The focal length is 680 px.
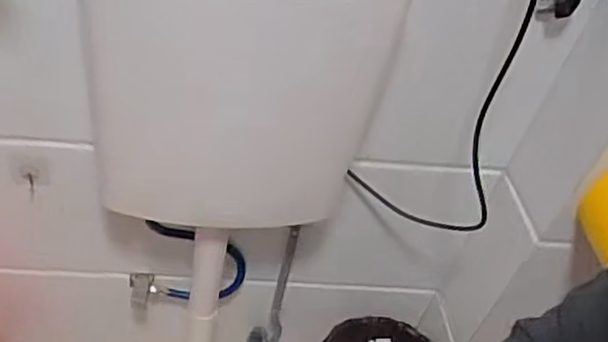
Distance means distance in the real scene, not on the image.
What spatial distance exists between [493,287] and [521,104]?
1.060 feet

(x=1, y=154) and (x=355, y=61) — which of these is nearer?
(x=355, y=61)

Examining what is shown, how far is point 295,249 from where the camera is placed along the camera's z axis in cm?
116.0

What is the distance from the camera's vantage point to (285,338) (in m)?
1.31

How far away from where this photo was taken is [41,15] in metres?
0.86

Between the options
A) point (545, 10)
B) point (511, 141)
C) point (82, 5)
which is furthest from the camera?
point (511, 141)

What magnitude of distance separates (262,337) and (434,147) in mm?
504

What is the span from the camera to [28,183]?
3.308ft

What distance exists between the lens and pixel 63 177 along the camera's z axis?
100.3 centimetres

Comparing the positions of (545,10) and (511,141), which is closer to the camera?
(545,10)

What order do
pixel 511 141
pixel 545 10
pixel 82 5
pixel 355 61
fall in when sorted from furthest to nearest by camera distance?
pixel 511 141 > pixel 545 10 > pixel 355 61 > pixel 82 5

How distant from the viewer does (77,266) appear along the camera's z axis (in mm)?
1149

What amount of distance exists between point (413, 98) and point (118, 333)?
28.18 inches

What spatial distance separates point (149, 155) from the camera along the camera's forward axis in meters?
0.88

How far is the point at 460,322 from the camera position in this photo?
1.26 m

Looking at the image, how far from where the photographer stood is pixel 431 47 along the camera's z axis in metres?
0.97

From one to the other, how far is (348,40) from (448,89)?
249mm

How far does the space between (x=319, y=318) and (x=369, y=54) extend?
0.61 meters

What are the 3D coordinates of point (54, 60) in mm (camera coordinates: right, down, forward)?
(-344, -152, 913)

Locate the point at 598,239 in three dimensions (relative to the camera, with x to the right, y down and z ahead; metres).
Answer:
(0.372, 0.093, 0.944)

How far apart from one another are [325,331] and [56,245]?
53.4cm

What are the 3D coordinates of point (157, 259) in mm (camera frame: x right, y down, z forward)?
(-256, 155, 1151)
